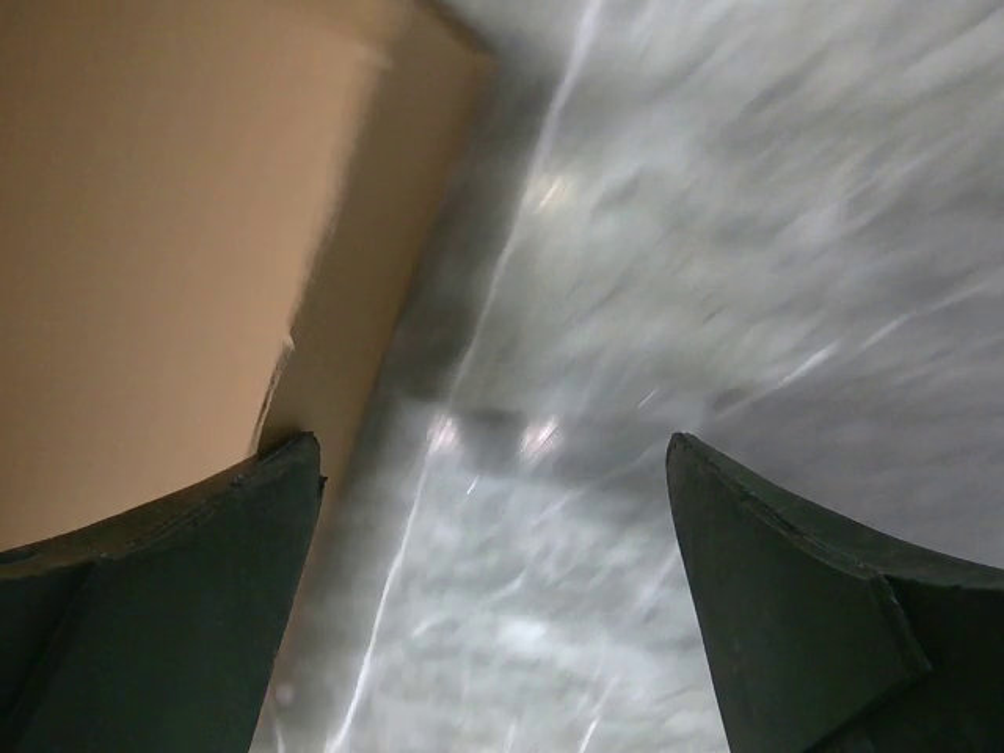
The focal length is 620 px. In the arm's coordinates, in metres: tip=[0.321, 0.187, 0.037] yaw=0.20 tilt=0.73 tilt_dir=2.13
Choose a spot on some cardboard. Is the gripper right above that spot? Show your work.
Cardboard: at (190, 140)
Where the gripper would land: (523, 422)
Error right in the picture: about -0.099 m
Error up in the picture: about 0.080 m
Picture right, in the arm's axes = (cos(yaw), sin(yaw)) = (cos(0.20), sin(0.20)) = (0.980, 0.199)
Picture up, in the arm's axes = (-sin(yaw), cos(yaw)) = (-0.199, 0.980)
Move = error right * picture right + error up * picture up = -0.099 * (0.980, 0.199) + 0.080 * (-0.199, 0.980) = (-0.113, 0.059) m
Target = tip + move = (0.321, 0.187) + (-0.113, 0.059) = (0.208, 0.246) m
Distance to move = sqrt((-0.113)^2 + 0.059^2) = 0.127 m
Lined up (within 0.02 m)? 0.127 >= 0.02, so no
